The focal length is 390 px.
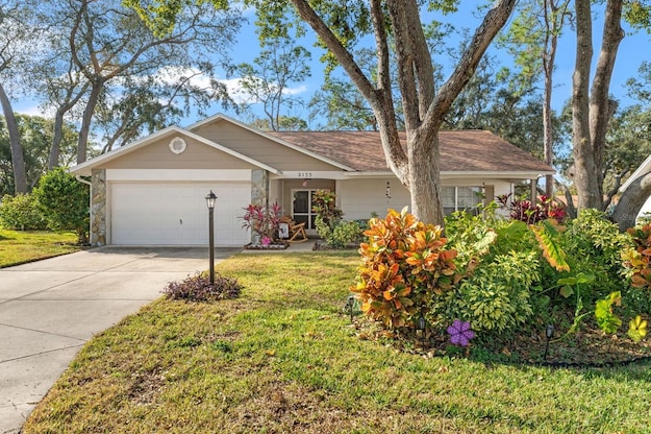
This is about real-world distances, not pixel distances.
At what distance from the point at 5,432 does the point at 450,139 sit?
56.8 feet

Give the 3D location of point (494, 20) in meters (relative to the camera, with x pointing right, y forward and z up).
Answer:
(2.03, 4.72, 2.36)

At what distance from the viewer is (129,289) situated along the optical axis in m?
6.99

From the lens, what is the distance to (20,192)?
2323 cm

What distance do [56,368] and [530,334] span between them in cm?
494

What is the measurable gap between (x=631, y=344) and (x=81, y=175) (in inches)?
614

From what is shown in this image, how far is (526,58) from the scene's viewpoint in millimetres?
20518

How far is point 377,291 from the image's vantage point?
13.9 ft

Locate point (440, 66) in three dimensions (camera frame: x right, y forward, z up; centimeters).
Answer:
(803, 2750, 1055)

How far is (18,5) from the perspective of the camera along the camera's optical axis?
24852mm

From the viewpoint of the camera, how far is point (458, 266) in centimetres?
439

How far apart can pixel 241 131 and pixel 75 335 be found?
11239 millimetres

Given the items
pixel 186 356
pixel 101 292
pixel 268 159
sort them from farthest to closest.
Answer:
pixel 268 159 → pixel 101 292 → pixel 186 356

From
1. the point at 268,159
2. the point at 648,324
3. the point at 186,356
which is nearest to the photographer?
the point at 186,356

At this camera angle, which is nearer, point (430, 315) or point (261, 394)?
point (261, 394)

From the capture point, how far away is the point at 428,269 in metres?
4.04

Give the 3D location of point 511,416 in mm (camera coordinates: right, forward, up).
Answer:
(1379, 2903, -1476)

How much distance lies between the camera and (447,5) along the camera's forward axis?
845 centimetres

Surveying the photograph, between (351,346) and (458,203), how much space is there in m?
12.1

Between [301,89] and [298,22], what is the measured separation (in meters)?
21.4

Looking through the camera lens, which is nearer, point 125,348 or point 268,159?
point 125,348

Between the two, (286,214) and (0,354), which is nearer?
(0,354)

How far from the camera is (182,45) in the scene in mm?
27731
